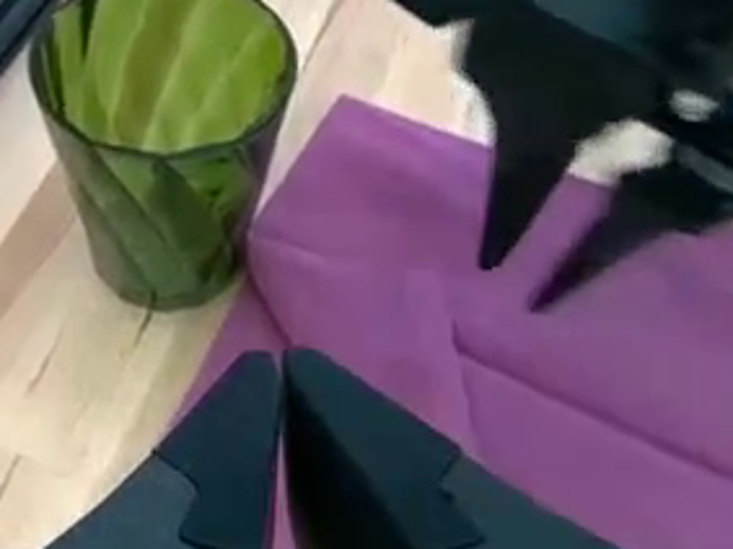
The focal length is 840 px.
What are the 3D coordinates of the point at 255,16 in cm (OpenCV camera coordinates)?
(-4.0, -9.1, 29.2)

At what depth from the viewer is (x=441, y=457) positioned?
3.03 inches

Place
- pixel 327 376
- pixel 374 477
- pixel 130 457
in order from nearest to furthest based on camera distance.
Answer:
pixel 374 477, pixel 327 376, pixel 130 457

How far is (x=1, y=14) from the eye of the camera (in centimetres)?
40.5

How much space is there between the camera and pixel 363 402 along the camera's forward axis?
0.089 meters

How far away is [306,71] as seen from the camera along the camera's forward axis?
43.8 cm

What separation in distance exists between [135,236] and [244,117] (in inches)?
2.39

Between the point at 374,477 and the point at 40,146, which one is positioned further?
the point at 40,146

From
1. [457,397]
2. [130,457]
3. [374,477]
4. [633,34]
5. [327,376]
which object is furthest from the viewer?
[457,397]

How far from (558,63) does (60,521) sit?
22.6 cm

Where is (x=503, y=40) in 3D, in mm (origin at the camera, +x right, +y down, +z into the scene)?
(40, -70, 259)

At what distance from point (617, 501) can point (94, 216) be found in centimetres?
22.3

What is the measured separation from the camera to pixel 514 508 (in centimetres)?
6.8

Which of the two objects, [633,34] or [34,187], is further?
[34,187]

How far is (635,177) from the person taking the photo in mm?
274

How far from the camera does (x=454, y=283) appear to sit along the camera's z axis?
1.237 ft

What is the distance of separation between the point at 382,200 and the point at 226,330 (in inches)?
3.92

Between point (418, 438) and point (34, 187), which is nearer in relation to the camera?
point (418, 438)

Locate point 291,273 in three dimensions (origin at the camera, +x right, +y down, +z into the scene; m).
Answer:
(-0.033, -0.001, 0.363)

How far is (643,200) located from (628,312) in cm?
12.3

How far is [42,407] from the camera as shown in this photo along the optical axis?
1.026 ft

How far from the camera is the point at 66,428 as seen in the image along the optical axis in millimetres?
310

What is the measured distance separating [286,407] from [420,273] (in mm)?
289
